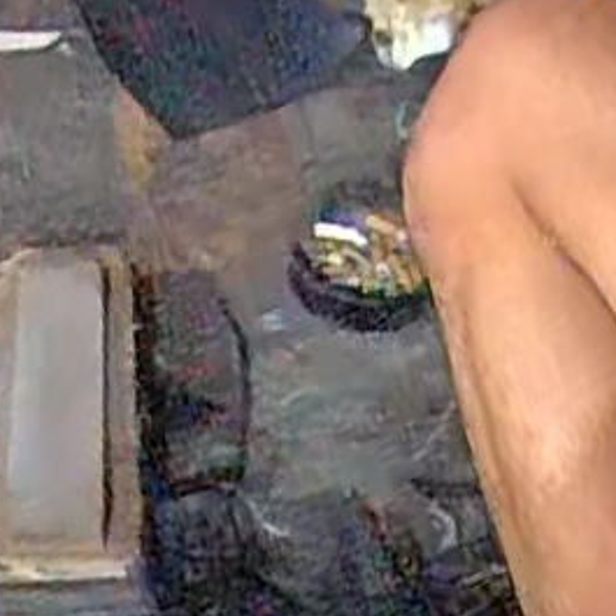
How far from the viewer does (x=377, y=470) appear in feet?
2.527

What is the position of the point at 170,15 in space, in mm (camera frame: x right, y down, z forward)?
(-99, -211, 980)

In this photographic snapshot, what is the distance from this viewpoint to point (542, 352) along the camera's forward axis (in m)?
0.552

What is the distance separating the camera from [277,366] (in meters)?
0.806

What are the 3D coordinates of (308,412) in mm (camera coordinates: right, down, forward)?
(0, 62, 794)

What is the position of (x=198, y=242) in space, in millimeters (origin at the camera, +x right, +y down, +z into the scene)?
(-70, -42, 862)

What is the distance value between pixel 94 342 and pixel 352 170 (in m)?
0.221

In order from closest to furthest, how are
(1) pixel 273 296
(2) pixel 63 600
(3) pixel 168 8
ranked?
(2) pixel 63 600 < (1) pixel 273 296 < (3) pixel 168 8

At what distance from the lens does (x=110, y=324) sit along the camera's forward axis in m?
0.800

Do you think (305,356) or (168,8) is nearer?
(305,356)

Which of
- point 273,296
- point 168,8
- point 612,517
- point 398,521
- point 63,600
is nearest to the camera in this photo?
point 612,517

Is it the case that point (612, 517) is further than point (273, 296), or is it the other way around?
point (273, 296)

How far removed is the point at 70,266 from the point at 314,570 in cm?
24.3

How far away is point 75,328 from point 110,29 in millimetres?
278

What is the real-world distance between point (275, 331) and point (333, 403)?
0.060m

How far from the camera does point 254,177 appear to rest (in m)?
0.894

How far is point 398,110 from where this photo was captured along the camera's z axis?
92.8cm

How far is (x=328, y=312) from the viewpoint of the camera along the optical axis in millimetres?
840

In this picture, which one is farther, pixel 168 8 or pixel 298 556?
pixel 168 8

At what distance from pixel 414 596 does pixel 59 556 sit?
19.1cm

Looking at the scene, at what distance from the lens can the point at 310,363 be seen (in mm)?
813

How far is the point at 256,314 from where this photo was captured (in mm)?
827

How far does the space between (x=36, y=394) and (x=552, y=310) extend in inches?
12.69
